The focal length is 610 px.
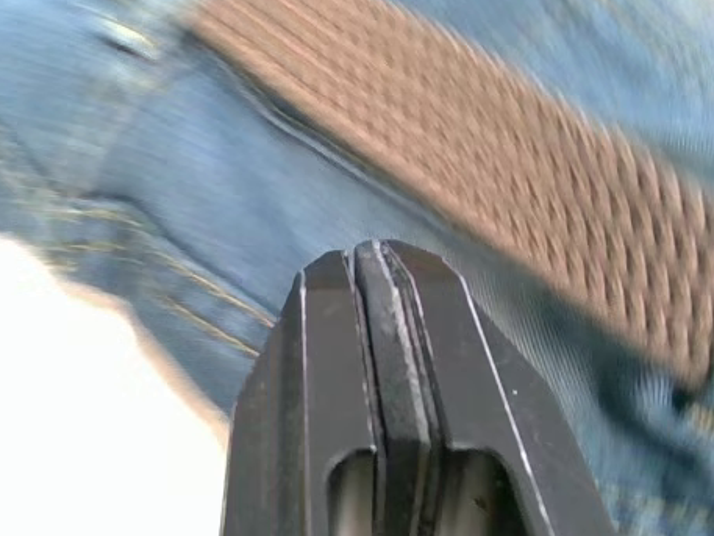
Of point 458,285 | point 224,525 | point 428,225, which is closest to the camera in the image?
point 224,525

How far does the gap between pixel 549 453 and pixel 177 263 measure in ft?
0.261

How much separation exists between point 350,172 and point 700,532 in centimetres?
7.7

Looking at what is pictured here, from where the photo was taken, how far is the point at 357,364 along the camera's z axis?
0.064m

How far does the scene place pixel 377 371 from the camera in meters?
0.063

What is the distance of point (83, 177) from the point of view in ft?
0.391

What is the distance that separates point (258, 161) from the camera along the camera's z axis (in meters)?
0.109

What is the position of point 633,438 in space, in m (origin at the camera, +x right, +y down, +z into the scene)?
(0.041, 0.025, 0.093)

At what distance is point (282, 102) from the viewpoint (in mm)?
106

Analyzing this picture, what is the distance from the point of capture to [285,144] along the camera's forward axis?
0.352ft

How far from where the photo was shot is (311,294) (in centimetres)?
7.2

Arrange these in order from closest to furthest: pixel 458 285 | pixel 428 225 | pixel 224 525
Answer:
pixel 224 525 < pixel 458 285 < pixel 428 225

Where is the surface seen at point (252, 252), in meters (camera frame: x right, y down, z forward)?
(-0.019, -0.003, 0.111)

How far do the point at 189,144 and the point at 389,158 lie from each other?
3.8cm

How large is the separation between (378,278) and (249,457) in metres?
0.026

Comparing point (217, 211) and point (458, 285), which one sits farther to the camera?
point (217, 211)

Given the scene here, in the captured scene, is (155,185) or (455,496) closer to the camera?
(455,496)

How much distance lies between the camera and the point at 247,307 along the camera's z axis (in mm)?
113

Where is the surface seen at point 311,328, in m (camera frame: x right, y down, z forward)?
(-0.005, 0.007, 0.067)

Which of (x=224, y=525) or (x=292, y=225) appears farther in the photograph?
(x=292, y=225)

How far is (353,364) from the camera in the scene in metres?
0.064
